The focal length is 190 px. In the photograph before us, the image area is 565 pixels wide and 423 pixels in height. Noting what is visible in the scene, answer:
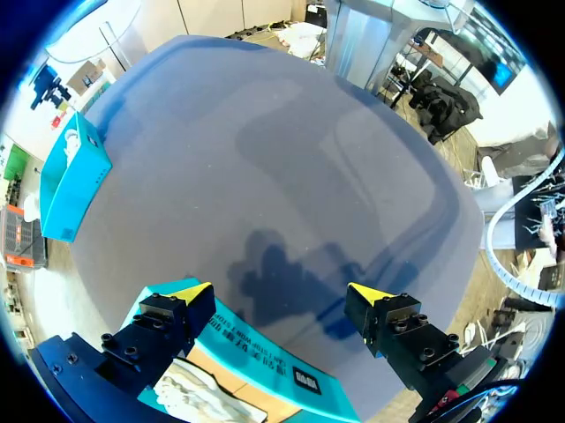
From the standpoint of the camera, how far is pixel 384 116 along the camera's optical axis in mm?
395

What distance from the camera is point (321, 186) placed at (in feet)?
1.14

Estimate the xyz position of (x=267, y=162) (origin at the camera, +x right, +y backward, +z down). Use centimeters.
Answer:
(-2.8, -35.5, -10.3)

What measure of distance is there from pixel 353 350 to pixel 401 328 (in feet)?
1.07

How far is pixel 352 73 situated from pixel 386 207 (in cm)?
69.8

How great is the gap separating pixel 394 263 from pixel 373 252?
56 millimetres

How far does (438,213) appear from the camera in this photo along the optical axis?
34.2cm

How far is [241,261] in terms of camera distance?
1.029 feet

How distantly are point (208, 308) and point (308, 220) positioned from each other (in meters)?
0.25

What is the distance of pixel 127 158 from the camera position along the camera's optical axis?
0.36 metres

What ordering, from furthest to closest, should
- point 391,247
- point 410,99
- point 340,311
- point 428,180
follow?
point 410,99, point 428,180, point 391,247, point 340,311

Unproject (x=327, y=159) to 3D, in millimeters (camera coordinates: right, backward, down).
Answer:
(95, -360, -115)

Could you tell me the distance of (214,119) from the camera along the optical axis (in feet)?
1.24

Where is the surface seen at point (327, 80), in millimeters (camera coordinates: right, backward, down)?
(130, -418, -383)

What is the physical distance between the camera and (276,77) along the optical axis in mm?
415

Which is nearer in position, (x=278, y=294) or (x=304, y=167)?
(x=278, y=294)

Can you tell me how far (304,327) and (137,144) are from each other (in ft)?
1.92

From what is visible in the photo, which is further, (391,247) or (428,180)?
(428,180)

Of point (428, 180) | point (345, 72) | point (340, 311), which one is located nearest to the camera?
point (340, 311)

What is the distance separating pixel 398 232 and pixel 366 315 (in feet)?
1.04

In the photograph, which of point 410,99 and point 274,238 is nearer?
point 274,238

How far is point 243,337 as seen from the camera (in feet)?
0.76

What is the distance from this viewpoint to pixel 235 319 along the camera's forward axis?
270 millimetres
